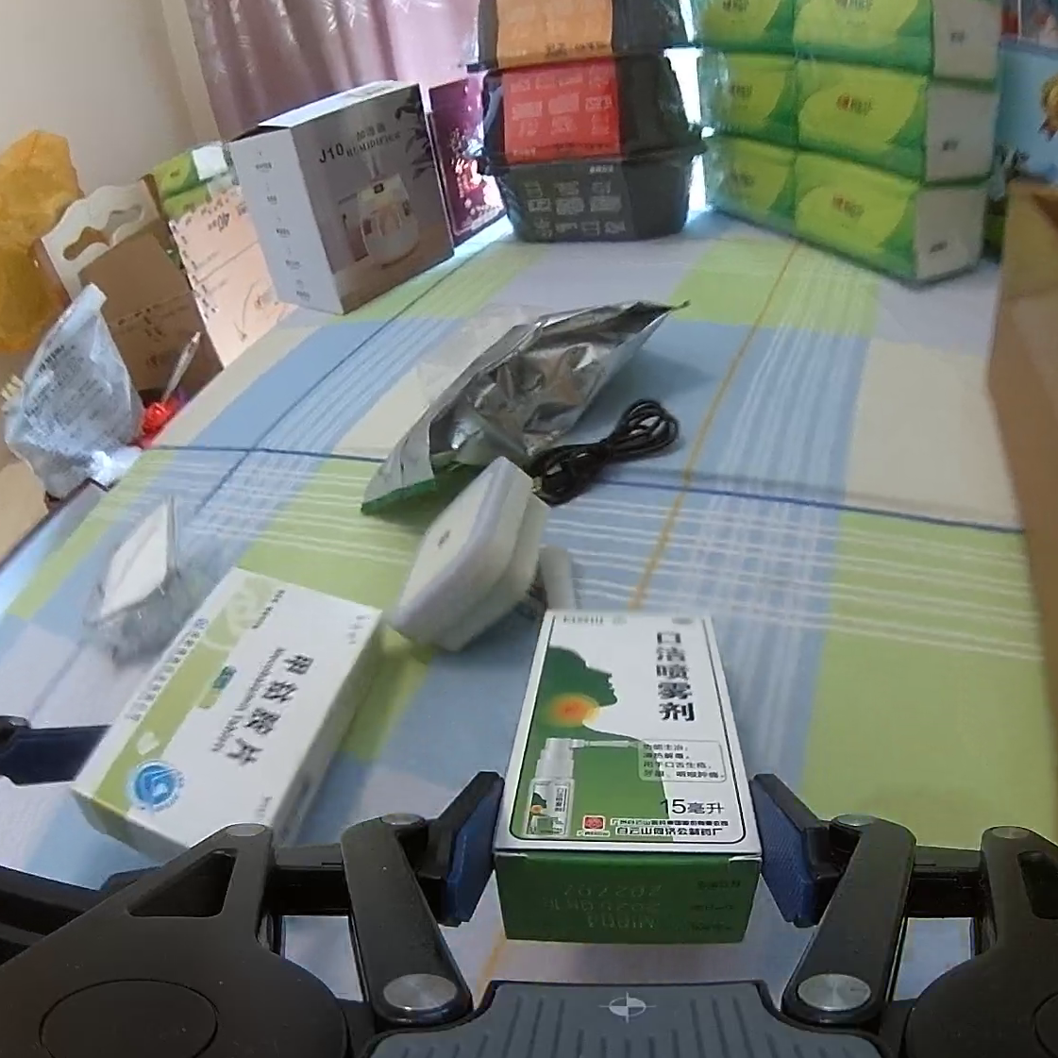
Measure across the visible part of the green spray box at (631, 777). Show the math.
True span ≈ 4.6 cm
Endpoints: (507, 776), (747, 779)
Span in the image = √((747 − 507)² + (779 − 776)²) = 240 px
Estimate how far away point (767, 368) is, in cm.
39.8
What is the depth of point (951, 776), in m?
0.22
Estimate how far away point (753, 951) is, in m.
0.18
